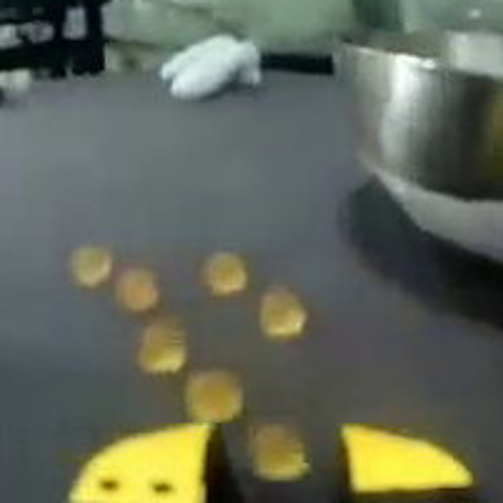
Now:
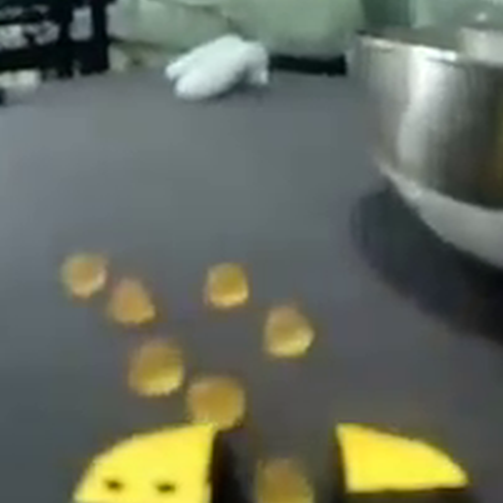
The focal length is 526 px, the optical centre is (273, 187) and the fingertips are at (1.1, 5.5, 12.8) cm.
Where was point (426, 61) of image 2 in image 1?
[406, 68]
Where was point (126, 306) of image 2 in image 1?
[131, 294]
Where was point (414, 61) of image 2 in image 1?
[394, 67]
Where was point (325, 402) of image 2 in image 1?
[318, 382]
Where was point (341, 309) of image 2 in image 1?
[331, 293]
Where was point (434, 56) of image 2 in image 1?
[413, 63]
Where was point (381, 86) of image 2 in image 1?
[365, 89]
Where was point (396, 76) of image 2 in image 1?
[378, 80]
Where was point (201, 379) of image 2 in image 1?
[199, 373]
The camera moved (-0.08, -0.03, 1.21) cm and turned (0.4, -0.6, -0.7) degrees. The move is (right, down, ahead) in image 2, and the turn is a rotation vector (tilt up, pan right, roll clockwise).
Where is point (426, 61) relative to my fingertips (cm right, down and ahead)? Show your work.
Same point in image 1: (406, 68)
Lens distortion: too large to triangulate
Depth by eye ≈ 14.1 cm
Right of the camera ≈ 4.3 cm
Down from the camera ≈ -3.6 cm
From the fingertips = (right, down, depth) - fingertips = (4.3, -3.6, 14.1) - (1.1, 5.5, 12.8) = (3.2, -9.1, 1.3) cm
Between the fingers? no
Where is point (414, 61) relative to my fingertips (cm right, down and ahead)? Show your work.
Same point in image 1: (394, 67)
Lens distortion: too large to triangulate
Depth by eye ≈ 14.7 cm
Right of the camera ≈ 4.1 cm
Down from the camera ≈ -3.7 cm
From the fingertips = (right, down, depth) - fingertips = (4.1, -3.7, 14.7) - (1.1, 5.5, 12.8) = (3.0, -9.2, 1.9) cm
Between the fingers? no
